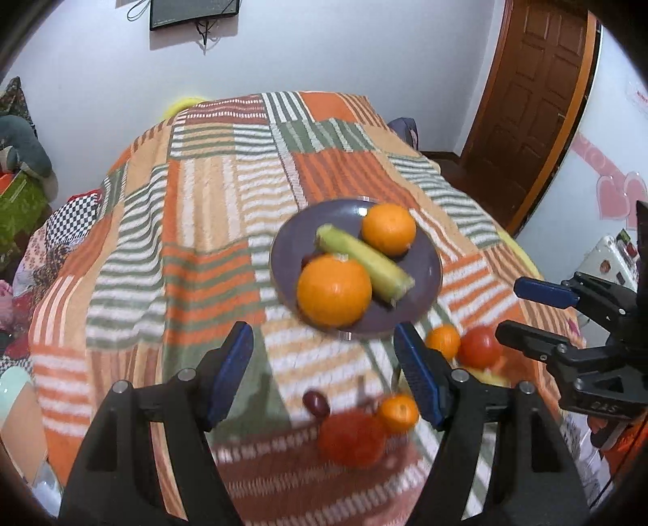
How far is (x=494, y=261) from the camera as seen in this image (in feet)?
1.023

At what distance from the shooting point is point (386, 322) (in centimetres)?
23.2

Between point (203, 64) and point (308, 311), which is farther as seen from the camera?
point (203, 64)

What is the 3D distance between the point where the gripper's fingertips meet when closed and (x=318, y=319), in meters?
0.080

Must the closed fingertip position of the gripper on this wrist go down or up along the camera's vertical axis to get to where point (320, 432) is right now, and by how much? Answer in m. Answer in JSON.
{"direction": "down", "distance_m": 0.089}

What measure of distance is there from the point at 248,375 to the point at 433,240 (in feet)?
0.919

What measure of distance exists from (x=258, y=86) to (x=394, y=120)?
2.737 ft

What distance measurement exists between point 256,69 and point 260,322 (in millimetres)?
1236

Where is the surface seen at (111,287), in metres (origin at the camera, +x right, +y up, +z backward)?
(-0.251, -0.032, -0.213)

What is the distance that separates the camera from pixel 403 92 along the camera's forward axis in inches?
51.96

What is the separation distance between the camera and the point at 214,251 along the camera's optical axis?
28.5 cm

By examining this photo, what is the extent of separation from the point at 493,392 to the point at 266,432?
0.559 ft

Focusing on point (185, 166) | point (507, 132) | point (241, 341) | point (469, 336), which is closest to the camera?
point (241, 341)

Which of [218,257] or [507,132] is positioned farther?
[507,132]

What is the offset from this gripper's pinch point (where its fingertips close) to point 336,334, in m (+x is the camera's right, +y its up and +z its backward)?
(0.010, -0.033, -0.093)

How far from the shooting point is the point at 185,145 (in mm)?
358

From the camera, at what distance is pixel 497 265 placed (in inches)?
12.15

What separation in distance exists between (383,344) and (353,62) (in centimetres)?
145.6

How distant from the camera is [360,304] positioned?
8.17 inches

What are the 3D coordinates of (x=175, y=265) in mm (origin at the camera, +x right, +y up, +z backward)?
(-161, -4, -235)

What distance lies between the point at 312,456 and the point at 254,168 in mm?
398

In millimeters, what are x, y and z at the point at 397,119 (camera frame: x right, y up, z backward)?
(441, 868, -1312)

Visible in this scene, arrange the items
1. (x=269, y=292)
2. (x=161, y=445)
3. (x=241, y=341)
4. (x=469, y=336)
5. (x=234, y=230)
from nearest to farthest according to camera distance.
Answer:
(x=241, y=341) → (x=161, y=445) → (x=469, y=336) → (x=269, y=292) → (x=234, y=230)

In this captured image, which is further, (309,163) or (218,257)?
(309,163)

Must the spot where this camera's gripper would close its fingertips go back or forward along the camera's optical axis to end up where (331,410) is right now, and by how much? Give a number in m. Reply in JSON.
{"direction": "forward", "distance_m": 0.048}

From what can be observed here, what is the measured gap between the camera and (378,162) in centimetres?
44.7

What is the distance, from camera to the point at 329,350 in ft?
0.706
